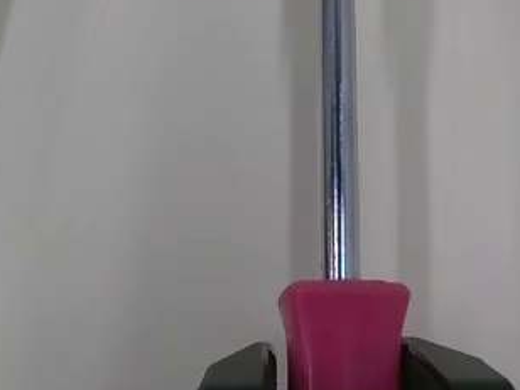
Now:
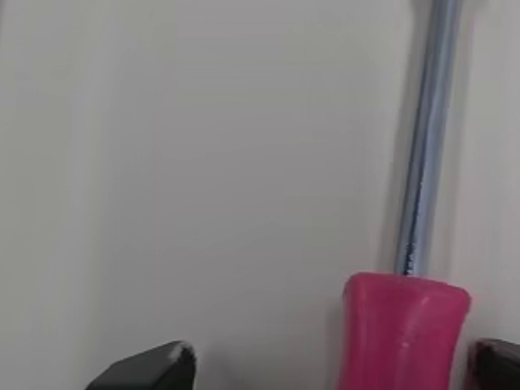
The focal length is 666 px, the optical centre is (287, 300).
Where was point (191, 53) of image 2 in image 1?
[159, 84]
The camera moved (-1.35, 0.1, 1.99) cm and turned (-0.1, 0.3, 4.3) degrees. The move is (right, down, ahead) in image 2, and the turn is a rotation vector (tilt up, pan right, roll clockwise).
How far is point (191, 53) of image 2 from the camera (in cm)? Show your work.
Match in image 1: (159, 84)
Lens distortion: small
Without the rotation = (159, 84) rotated by (0.1, -0.3, -4.3) degrees = (139, 93)
Parallax in x = 139 - 191 = -52 px
Pixels from centre = 139 - 287 = -148 px
Depth = (focal length * move right - pixels from centre * move ahead) / parallax = (666 * (-1.35) - (-148) * 1.99) / (-52) = (-899.1 - (-294.52)) / (-52) = -604.58 / (-52) = 11.6 cm
